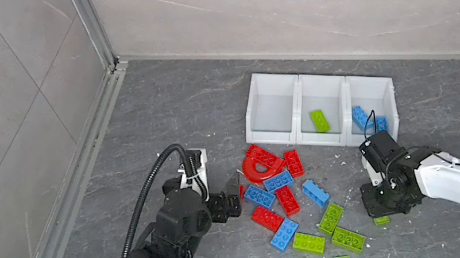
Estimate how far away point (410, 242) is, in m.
0.89
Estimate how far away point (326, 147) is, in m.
1.03
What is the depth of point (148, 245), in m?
0.65
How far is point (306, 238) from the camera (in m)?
0.88
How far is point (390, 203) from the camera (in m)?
0.81
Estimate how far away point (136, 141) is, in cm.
105.3
